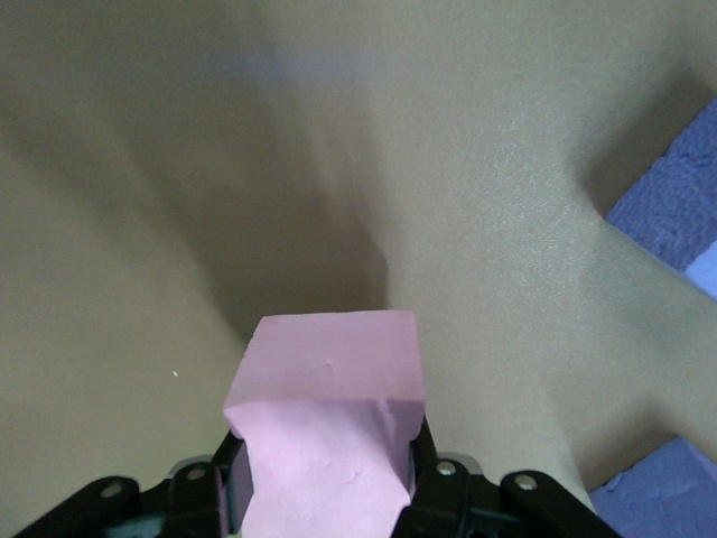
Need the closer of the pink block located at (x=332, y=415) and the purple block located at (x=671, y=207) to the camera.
The pink block.

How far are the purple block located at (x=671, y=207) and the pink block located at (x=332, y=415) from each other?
~5.3 in.

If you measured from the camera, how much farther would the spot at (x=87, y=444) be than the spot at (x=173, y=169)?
~2.8 in.

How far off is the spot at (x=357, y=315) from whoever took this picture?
~6.4 in.

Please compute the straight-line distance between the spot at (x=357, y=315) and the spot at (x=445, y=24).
~4.5 in.

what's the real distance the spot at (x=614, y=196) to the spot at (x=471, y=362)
~4.0 in.

